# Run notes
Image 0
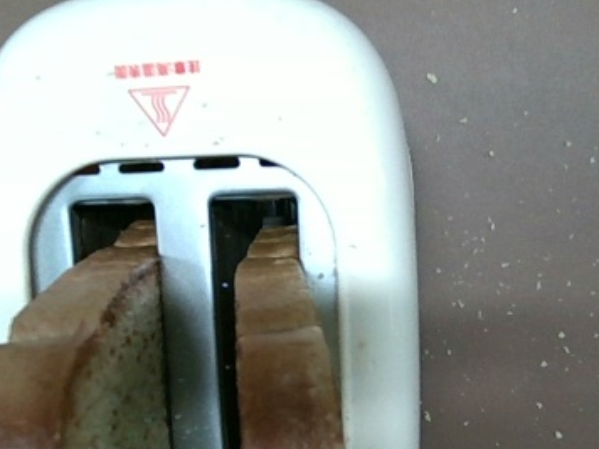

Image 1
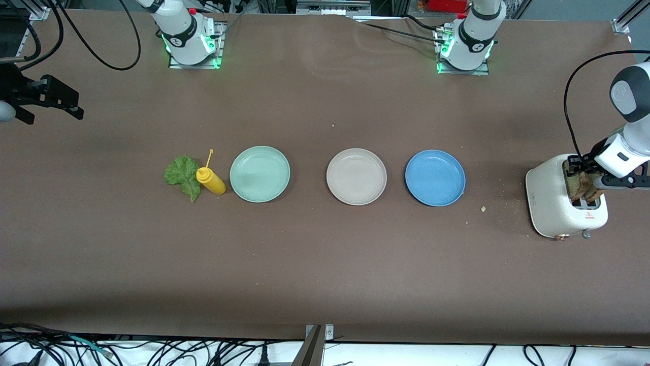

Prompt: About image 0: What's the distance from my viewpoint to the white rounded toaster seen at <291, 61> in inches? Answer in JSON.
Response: {"result_in": 7.2}

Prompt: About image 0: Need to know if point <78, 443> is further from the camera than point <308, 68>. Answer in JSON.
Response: {"result": false}

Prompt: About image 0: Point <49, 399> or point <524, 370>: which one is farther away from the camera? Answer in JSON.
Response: {"result": "point <524, 370>"}

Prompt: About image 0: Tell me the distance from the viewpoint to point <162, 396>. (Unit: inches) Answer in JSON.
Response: {"result_in": 7.5}

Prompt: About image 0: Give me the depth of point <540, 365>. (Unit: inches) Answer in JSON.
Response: {"result_in": 13.0}

